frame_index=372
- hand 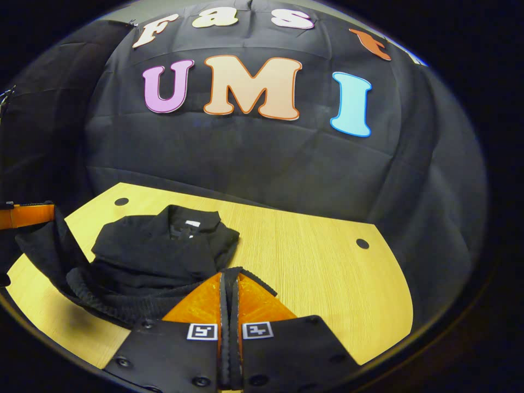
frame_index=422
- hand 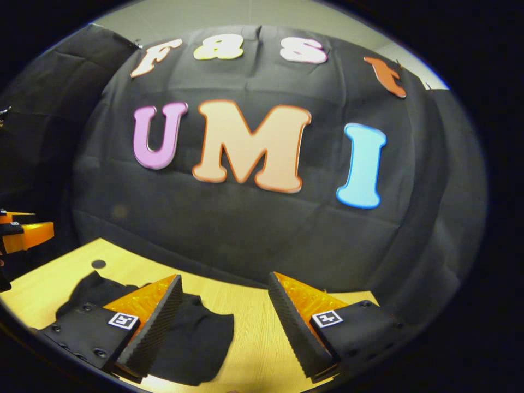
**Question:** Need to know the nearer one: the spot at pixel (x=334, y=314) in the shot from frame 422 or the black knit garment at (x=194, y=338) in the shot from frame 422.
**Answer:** The spot at pixel (x=334, y=314) in the shot from frame 422.

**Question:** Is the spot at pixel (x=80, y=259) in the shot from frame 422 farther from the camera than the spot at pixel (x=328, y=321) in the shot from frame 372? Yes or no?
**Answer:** Yes.

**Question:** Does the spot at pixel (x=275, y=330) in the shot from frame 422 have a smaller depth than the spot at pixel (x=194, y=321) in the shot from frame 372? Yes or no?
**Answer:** No.

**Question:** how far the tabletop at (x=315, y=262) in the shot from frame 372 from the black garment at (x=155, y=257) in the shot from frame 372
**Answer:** About 35.0 cm.

